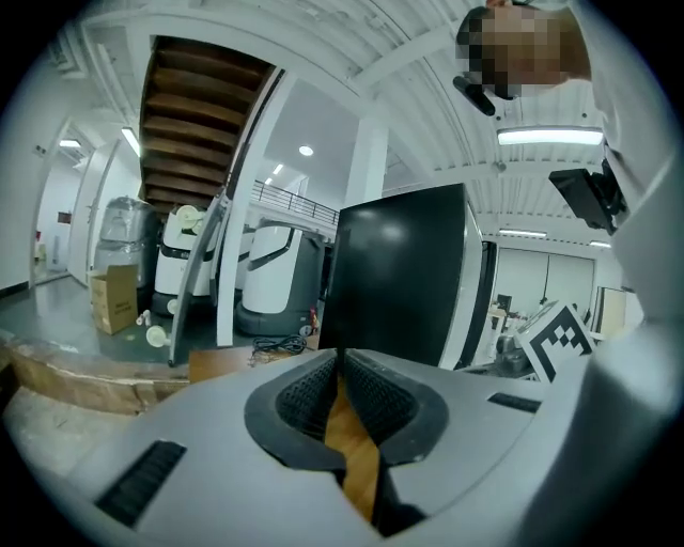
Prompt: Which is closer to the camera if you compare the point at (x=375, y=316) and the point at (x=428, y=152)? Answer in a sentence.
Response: That's the point at (x=375, y=316).

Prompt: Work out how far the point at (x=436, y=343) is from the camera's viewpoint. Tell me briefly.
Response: 28.1 cm, roughly.

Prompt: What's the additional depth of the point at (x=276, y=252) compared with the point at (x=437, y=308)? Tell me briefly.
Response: Close to 110.4 cm.

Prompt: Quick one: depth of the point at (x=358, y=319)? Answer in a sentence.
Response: The camera is 42.5 cm from the point at (x=358, y=319).

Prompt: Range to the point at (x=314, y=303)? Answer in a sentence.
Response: That's 166.2 cm.

